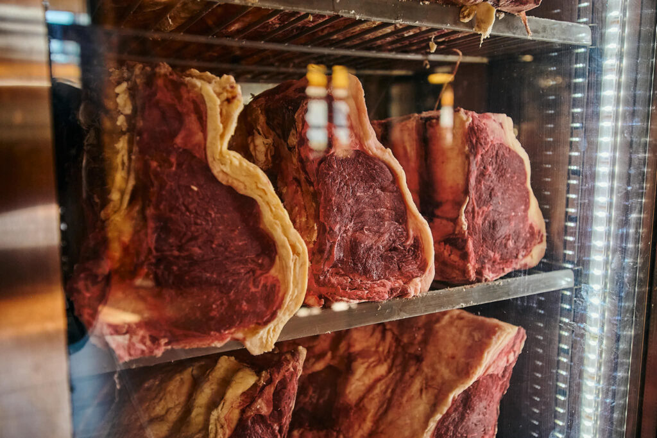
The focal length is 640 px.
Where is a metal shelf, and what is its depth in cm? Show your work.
Position in the image: (349, 316)
Edges: (74, 367), (570, 277)
Apparent span = √((570 − 74)² + (367 − 277)²) = 504 px
Actual span ≈ 50.6 cm
Distance = focal length × actual span ÷ apparent span = 640 × 50.6 ÷ 504 = 64.3 cm
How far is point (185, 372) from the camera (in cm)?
65.6
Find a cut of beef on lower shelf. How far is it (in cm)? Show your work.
Position in the image: (179, 222)
Edges: (140, 64), (208, 343)
Apparent span = √((208 − 140)² + (343 − 64)²) = 287 px
Actual span ≈ 23.7 cm
Distance = focal length × actual span ÷ apparent span = 640 × 23.7 ÷ 287 = 52.9 cm
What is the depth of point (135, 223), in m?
0.519
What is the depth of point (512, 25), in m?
0.689
